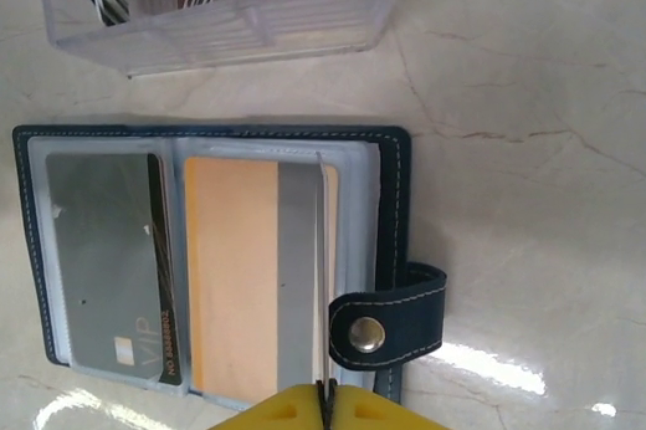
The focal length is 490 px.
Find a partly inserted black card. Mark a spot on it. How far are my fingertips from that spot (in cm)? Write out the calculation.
Where the fingertips would meet: at (327, 414), depth: about 9.3 cm
Partly inserted black card: at (108, 203), depth: about 17.4 cm
Forward = object depth - fingertip depth = 17.4 - 9.3 = 8.1 cm
Right of the fingertips: about -7.7 cm
Down from the fingertips: about -4.5 cm
Total distance = sqrt(forward^2 + right^2 + down^2) = sqrt(8.1^2 + (-7.7)^2 + (-4.5)^2) = 12.0 cm
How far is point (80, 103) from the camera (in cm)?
18.5
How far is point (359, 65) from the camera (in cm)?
14.6
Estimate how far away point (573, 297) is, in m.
0.139
